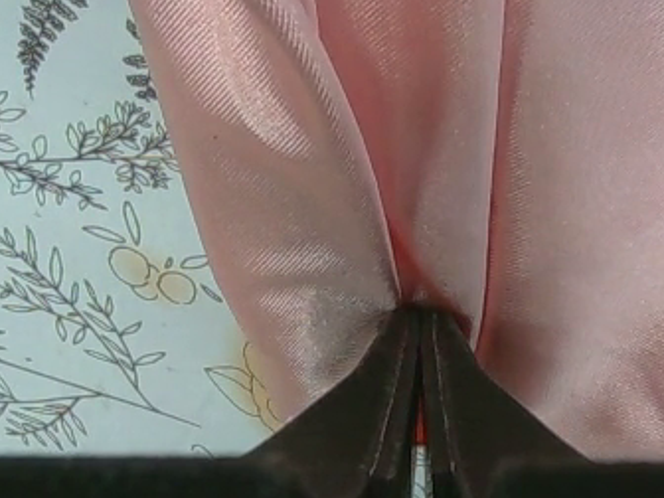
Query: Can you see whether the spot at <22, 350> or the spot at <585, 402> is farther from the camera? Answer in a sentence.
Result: When the spot at <22, 350> and the spot at <585, 402> are compared by camera distance, the farther is the spot at <22, 350>.
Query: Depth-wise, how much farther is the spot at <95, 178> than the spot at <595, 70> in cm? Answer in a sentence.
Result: The spot at <95, 178> is more remote from the camera than the spot at <595, 70> by 4.2 centimeters.
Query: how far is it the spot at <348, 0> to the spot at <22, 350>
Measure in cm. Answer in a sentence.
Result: Measured in 3D, the distance from the spot at <348, 0> to the spot at <22, 350> is 11.7 centimeters.
